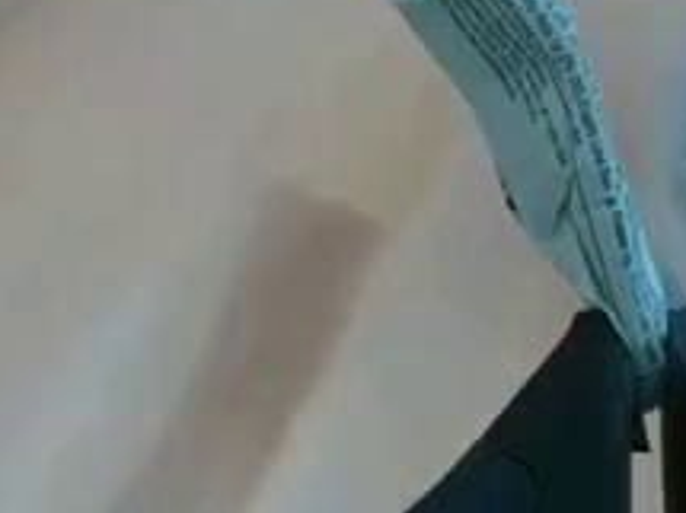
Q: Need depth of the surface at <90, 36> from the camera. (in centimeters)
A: around 27.9 centimeters
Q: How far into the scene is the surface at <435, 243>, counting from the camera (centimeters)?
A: around 26.0 centimeters
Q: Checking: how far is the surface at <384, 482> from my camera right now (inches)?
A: around 9.5 inches
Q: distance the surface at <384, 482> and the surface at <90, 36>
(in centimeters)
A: around 13.6 centimeters
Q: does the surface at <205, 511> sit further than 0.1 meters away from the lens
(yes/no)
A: yes
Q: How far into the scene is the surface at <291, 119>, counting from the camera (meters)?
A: around 0.272 meters
